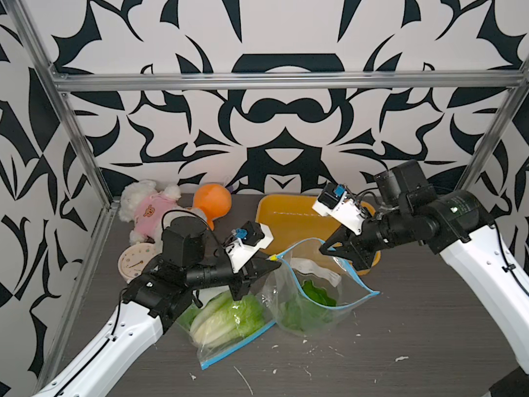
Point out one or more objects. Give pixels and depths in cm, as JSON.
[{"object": "orange plush toy", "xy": [214, 199], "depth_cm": 112.2}, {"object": "white plush toy pink shirt", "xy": [145, 205], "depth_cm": 108.6}]
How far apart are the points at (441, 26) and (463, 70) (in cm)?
15.3
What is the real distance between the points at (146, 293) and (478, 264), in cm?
44.9
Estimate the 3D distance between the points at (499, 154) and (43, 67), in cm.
125.0
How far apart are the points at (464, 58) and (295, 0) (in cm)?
45.8
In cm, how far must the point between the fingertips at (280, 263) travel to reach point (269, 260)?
3.4
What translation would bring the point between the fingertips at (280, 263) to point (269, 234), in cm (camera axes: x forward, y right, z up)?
-8.9, -2.0, 5.4
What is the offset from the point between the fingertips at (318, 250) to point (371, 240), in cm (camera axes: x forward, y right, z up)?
-9.7, 7.4, 2.0
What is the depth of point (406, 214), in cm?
54.4
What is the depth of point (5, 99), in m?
0.80
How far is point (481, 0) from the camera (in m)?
0.83
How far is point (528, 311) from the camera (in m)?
0.44
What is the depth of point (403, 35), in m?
0.89
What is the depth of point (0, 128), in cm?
77.3
